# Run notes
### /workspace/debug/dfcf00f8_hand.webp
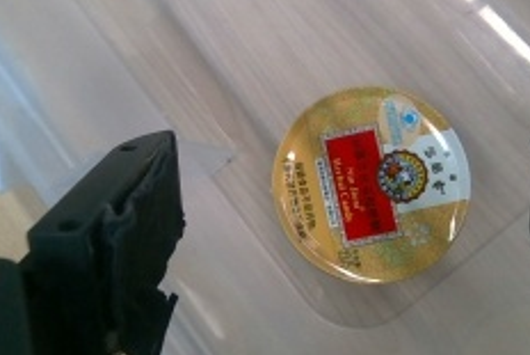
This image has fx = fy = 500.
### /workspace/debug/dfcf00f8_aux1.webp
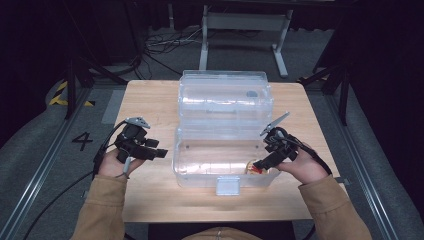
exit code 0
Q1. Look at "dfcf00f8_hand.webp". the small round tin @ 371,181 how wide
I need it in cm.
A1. Somewhere near 6.8 cm.

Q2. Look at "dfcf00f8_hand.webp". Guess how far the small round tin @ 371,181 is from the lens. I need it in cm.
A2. Depth: 17.4 cm.

